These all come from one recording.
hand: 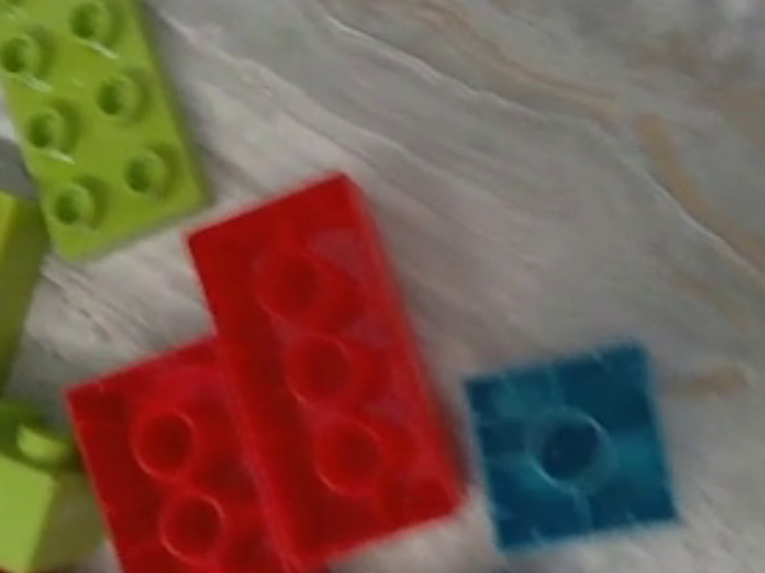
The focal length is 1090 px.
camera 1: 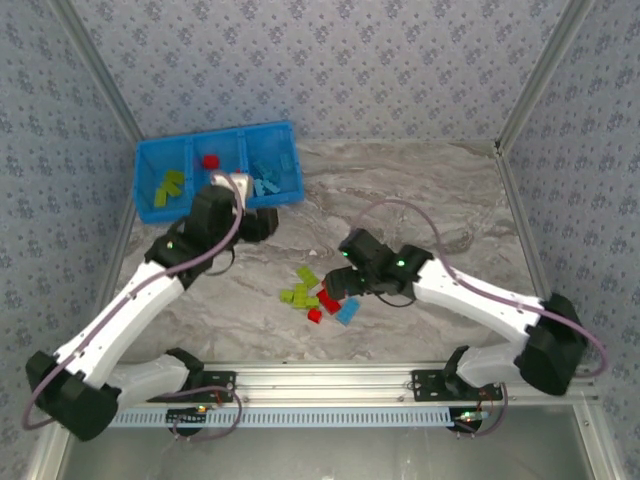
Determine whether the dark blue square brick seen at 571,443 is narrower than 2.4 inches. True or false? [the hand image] true
